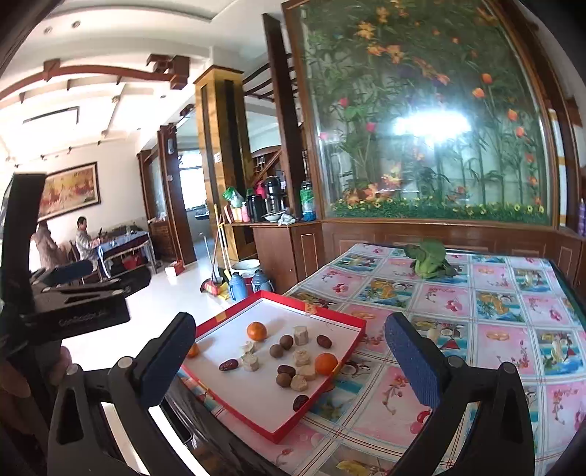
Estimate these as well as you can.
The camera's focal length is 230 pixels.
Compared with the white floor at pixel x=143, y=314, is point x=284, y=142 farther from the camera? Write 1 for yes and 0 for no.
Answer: 0
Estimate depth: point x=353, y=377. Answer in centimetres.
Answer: 27.8 cm.
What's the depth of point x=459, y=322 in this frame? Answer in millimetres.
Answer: 320 mm.
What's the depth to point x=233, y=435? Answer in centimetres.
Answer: 19.5 cm.
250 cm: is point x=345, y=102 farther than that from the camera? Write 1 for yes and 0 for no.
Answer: 0
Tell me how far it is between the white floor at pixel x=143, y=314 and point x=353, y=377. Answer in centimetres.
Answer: 241.0 cm.
